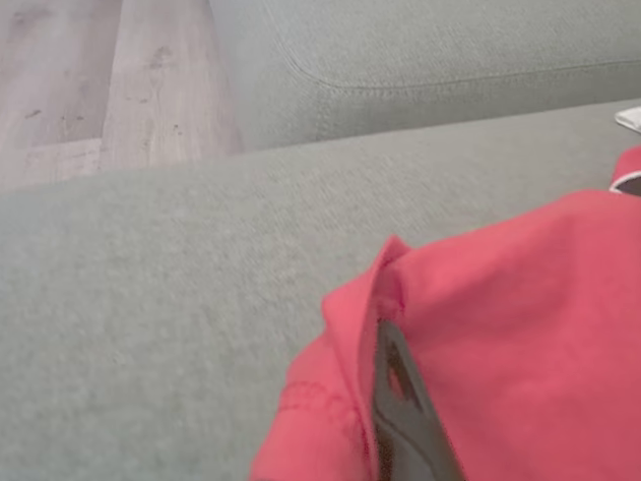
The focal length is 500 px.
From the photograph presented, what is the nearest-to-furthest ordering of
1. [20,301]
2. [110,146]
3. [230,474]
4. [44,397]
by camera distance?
[230,474]
[44,397]
[20,301]
[110,146]

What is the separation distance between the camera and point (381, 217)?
8.22 inches

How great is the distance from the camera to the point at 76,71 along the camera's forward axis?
49.88 inches

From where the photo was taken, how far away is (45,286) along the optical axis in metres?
0.189

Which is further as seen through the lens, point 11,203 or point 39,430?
point 11,203

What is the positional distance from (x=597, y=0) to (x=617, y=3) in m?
0.019

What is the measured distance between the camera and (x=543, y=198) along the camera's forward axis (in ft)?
0.695

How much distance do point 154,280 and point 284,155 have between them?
11.5cm

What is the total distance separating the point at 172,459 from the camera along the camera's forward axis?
130 millimetres

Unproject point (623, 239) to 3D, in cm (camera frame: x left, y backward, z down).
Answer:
(-8.3, -13.0, -0.1)

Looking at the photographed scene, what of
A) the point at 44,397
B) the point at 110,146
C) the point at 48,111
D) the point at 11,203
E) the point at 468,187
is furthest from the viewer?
the point at 48,111

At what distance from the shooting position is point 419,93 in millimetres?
420

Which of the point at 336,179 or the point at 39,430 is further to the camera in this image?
the point at 336,179

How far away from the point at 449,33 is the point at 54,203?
35.4 cm

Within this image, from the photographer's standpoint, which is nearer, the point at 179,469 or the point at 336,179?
the point at 179,469

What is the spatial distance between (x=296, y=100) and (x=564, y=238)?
13.72 inches

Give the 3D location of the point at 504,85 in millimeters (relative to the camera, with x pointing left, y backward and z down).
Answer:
(-159, -431, -133)

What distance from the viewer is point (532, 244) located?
0.128 metres

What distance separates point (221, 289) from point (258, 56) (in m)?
0.407

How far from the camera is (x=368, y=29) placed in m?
0.458

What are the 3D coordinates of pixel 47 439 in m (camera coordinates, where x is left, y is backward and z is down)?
(0.076, -0.138, 0.055)

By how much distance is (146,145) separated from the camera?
39.62 inches

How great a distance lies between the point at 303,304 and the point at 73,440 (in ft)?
0.257
